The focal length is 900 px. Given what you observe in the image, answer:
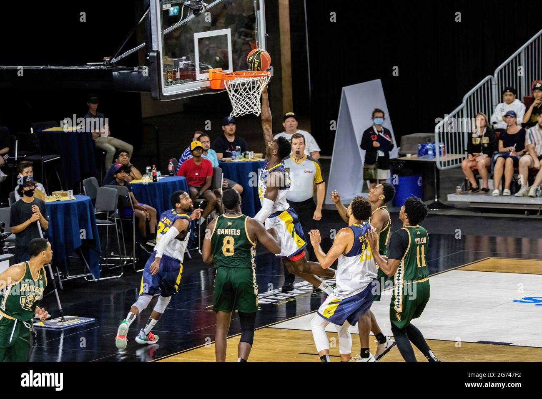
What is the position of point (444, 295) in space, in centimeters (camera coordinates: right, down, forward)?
(204, 113, 1057)

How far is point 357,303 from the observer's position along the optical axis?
7.46 meters

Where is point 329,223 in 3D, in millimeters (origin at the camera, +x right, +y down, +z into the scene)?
(1010, 418, 15344)

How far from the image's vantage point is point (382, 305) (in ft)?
33.5

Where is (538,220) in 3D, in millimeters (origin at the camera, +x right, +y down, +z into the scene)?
(4415, 347, 14766)

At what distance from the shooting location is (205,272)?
1252 cm

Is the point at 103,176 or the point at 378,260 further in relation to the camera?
the point at 103,176

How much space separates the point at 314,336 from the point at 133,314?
2.35 m

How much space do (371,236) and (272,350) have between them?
1.82 meters

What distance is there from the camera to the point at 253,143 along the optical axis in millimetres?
25812

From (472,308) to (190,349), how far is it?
324cm

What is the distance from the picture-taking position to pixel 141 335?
9.06 metres

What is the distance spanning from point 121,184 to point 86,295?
2.17m

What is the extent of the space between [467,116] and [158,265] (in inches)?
401

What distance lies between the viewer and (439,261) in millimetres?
12445

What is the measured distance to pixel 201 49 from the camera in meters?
10.4

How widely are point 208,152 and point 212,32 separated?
158 inches

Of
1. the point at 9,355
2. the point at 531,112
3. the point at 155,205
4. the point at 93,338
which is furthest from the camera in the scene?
the point at 531,112

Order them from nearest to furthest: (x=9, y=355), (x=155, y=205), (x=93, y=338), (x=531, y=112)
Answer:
(x=9, y=355), (x=93, y=338), (x=155, y=205), (x=531, y=112)

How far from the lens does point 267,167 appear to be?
9.75 metres

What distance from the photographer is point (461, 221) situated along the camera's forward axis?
15148mm

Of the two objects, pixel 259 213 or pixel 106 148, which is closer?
pixel 259 213

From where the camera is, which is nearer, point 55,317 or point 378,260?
point 378,260
